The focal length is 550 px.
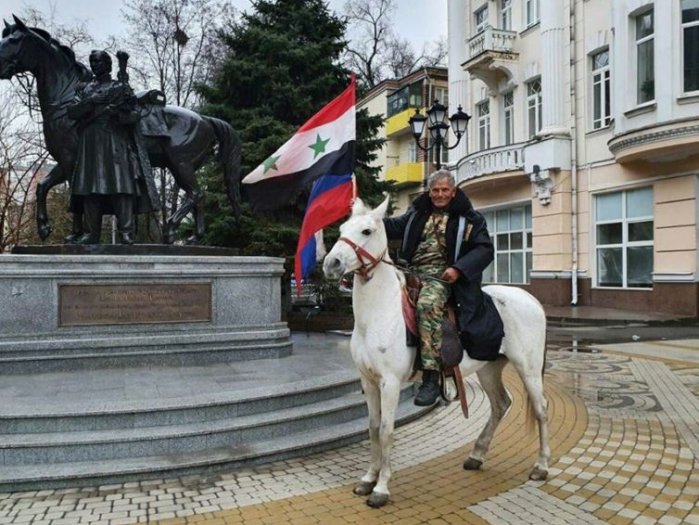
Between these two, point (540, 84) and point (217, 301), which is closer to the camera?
point (217, 301)

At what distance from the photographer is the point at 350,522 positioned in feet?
12.6

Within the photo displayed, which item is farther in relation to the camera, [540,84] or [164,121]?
[540,84]

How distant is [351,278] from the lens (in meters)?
4.40

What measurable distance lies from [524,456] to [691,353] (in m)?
7.39

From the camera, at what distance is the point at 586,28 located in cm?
2086

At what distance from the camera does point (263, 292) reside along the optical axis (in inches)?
333

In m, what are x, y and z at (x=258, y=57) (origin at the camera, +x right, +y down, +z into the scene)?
(-2.54, -5.70, 15.47)

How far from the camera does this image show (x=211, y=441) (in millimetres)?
5056

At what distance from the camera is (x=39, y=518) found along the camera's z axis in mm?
3893

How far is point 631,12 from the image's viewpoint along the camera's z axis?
17.7 meters

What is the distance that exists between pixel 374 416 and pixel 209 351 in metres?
3.98

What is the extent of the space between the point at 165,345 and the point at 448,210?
186 inches

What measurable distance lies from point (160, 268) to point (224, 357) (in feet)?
5.08

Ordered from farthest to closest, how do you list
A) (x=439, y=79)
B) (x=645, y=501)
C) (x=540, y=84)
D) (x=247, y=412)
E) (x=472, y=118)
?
1. (x=439, y=79)
2. (x=472, y=118)
3. (x=540, y=84)
4. (x=247, y=412)
5. (x=645, y=501)

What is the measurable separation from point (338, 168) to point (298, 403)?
8.43ft

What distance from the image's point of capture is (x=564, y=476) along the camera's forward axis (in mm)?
4715

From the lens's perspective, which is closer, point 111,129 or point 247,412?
point 247,412

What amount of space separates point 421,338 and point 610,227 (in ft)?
59.2

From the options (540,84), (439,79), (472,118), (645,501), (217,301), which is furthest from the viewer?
(439,79)

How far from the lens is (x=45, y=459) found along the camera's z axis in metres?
4.64

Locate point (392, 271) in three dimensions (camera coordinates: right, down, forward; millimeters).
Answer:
(343, 71, 4394)

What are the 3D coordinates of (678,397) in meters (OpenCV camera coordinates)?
(4.43, 1.82, 7.39)
